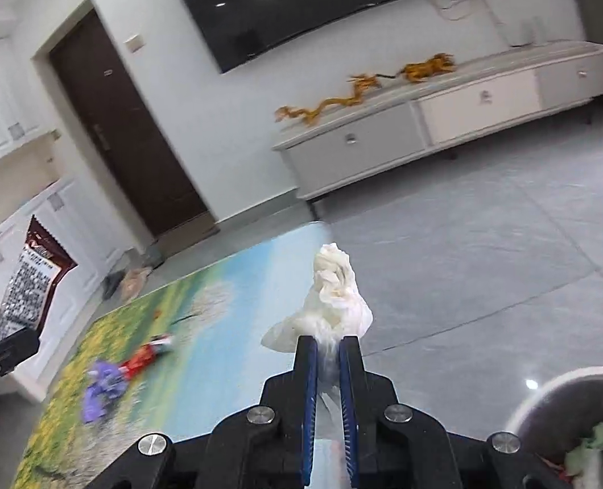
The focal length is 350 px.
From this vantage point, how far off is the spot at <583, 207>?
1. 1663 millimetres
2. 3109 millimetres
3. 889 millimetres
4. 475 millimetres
3
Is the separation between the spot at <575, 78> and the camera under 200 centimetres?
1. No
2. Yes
2
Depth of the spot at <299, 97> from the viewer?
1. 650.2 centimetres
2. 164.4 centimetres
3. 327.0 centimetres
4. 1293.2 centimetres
2
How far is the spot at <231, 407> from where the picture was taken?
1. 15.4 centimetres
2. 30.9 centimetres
2
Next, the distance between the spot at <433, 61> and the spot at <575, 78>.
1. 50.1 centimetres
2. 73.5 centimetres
2
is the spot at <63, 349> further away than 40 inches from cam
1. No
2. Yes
2
